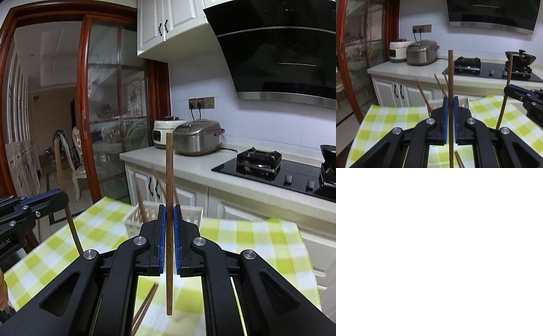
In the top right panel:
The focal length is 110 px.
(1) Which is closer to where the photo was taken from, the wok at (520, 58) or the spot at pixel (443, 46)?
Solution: Should be the wok at (520, 58).
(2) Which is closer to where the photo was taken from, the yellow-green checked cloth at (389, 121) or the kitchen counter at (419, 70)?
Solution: Should be the yellow-green checked cloth.
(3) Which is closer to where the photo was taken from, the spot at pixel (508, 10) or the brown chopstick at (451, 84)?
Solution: Should be the brown chopstick at (451, 84).
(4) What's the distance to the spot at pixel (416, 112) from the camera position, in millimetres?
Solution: Its depth is about 531 millimetres.
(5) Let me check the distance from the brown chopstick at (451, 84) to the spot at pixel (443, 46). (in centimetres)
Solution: That's roughly 117 centimetres.
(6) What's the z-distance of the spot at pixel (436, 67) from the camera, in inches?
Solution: The camera is 36 inches from the spot at pixel (436, 67).
